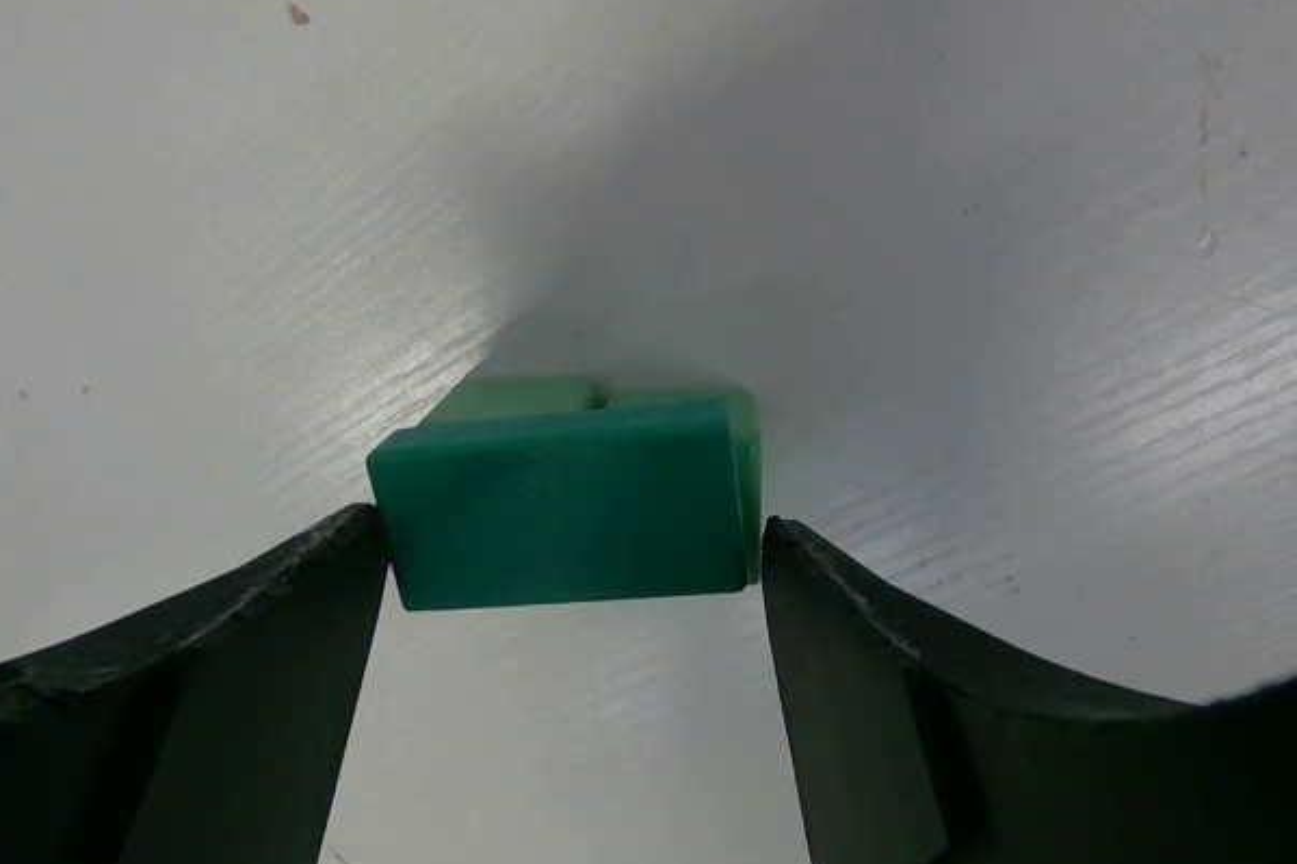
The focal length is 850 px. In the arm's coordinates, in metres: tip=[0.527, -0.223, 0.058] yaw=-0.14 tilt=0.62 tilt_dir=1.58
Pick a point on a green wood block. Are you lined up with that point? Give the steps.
Green wood block: pixel (611, 503)
Where the gripper would land if lowered vertically: (569, 531)
Offset right in the picture ≈ 0.008 m
Offset up in the picture ≈ 0.010 m
Picture right, in the arm's axes = (cos(yaw), sin(yaw)) = (cos(-0.14), sin(-0.14)) = (0.990, -0.140)
Picture up, in the arm's axes = (-sin(yaw), cos(yaw)) = (0.140, 0.990)
Move = offset right × picture right + offset up × picture up = 0.008 × (0.990, -0.140) + 0.010 × (0.140, 0.990) = (0.009, 0.009) m
Goal = tip + move = (0.527, -0.223) + (0.009, 0.009) = (0.536, -0.214) m
Length of the move = √(0.009² + 0.009²) = 0.013 m
Lined up (within 0.02 m)? 0.013 < 0.02, so yes
